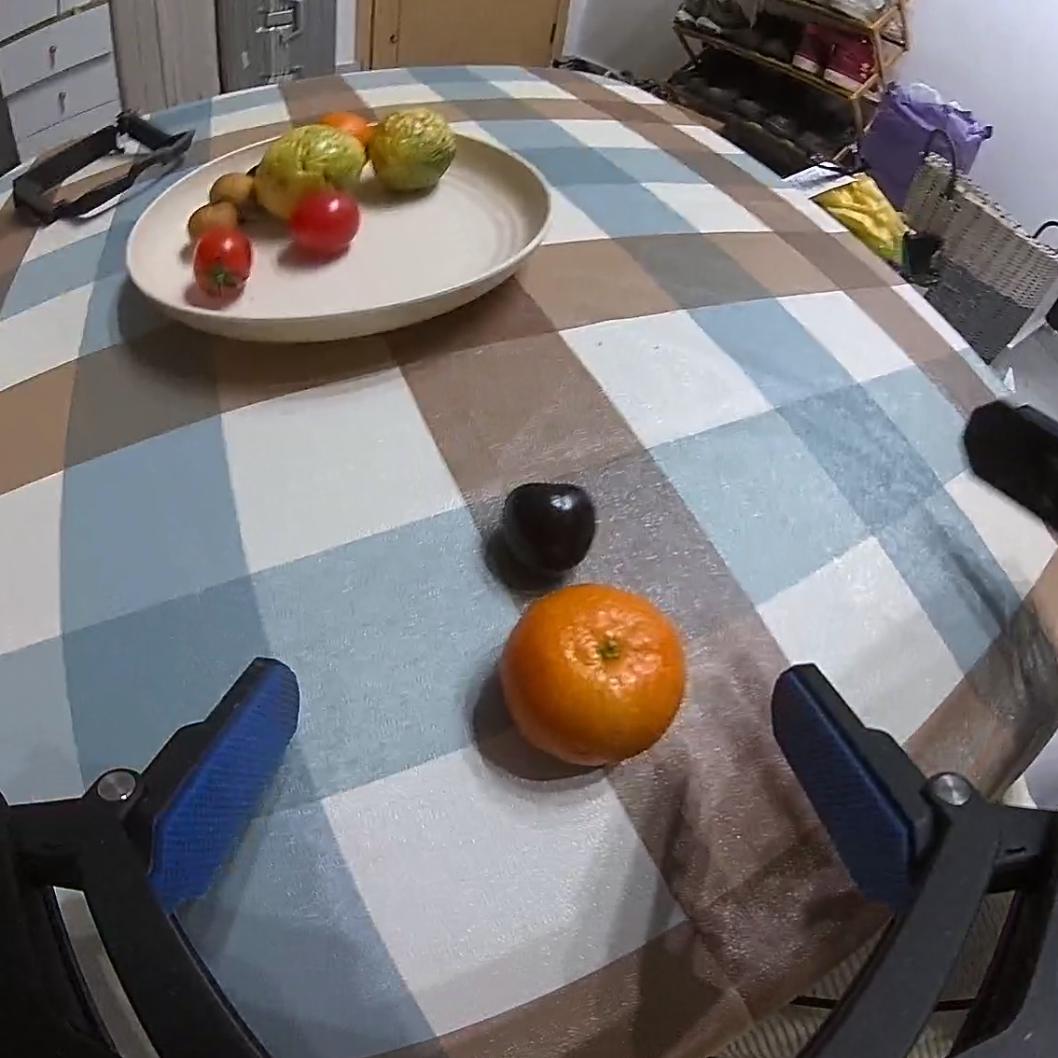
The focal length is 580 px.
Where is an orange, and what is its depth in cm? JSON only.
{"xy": [593, 661], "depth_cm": 11.3}
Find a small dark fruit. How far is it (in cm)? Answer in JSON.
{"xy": [547, 517], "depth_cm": 14.7}
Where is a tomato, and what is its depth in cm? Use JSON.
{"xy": [324, 222], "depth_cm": 21.1}
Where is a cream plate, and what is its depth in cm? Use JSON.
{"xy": [422, 256], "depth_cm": 23.7}
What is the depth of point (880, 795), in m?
0.067
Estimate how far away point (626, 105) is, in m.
0.452
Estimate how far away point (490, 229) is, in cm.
25.6
